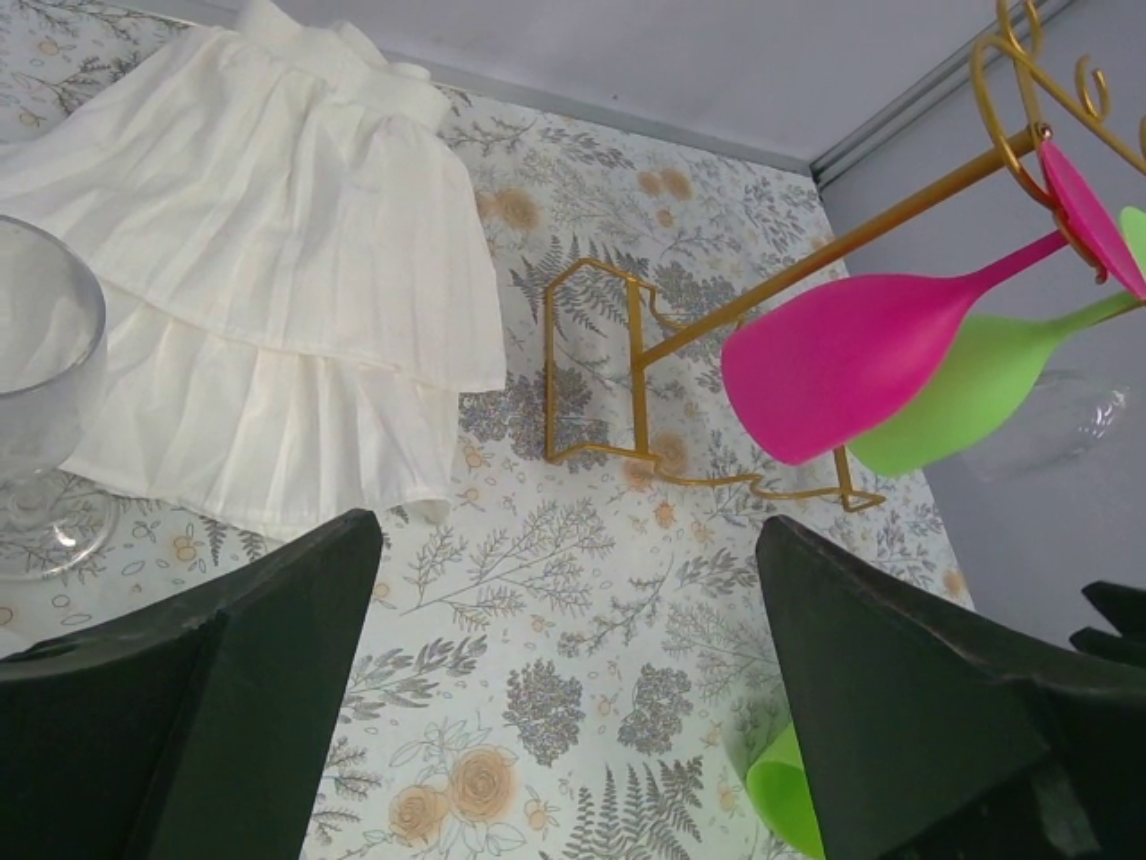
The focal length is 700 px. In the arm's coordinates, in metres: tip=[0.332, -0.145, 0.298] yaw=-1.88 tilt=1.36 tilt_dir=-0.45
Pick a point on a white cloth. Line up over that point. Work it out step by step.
White cloth: at (260, 196)
Where the gripper would land: (270, 668)
Error right in the image ≈ -0.062 m
Error up in the image ≈ 0.255 m
Image right, in the arm's axes = (cos(yaw), sin(yaw)) = (cos(-1.88), sin(-1.88)) = (-0.304, -0.953)
Image up, in the arm's axes = (-sin(yaw), cos(yaw)) = (0.953, -0.304)
Move = error right × image right + error up × image up = -0.062 × (-0.304, -0.953) + 0.255 × (0.953, -0.304) = (0.262, -0.018) m
New position = tip + move = (0.332, -0.145) + (0.262, -0.018) = (0.594, -0.163) m
Length of the move = √(0.262² + (-0.018)²) = 0.263 m
Already lined up (within 0.02 m)? 0.263 ≥ 0.02, so no
